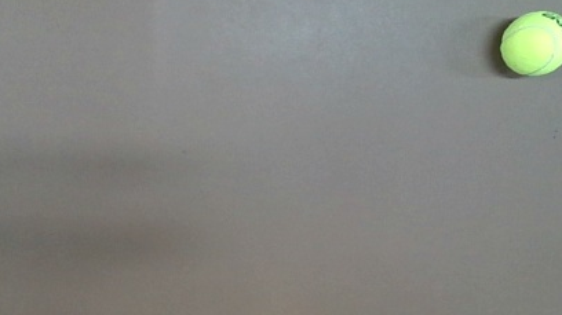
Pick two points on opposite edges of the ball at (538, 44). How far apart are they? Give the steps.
Physical size: about 6.5 cm
Edges: (523, 15), (551, 70)
Size in the image = sqrt((551 - 523)^2 + (70 - 15)^2) = 62 px
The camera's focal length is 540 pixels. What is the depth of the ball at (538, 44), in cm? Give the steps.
Distance = focal length * physical size / size in the image = 540 * 6.5 / 62 = 56.6 cm
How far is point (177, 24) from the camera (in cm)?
59.4
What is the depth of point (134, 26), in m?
0.59
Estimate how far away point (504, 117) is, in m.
0.61
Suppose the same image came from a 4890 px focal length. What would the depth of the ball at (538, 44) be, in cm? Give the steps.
Distance = focal length * physical size / size in the image = 4890 * 6.5 / 62 = 512.7 cm
